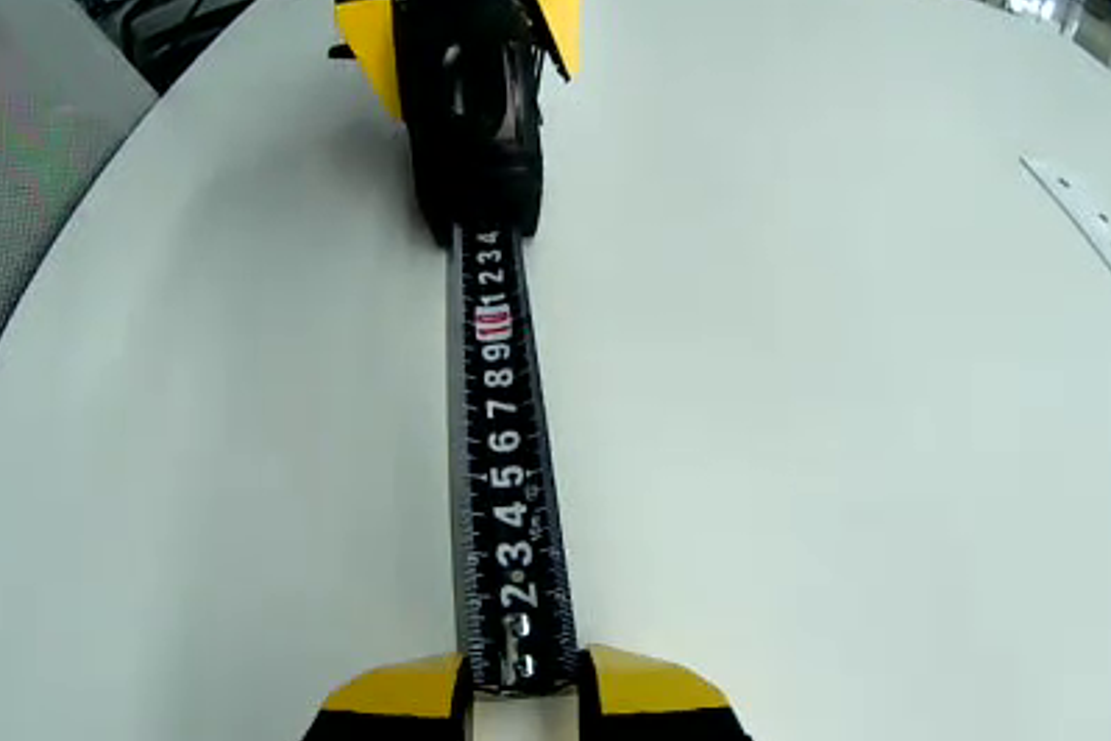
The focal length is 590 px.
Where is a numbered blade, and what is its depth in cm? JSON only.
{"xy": [519, 633], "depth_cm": 11.2}
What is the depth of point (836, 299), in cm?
18.4
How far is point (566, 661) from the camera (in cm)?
10.9
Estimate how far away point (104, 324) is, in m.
0.208
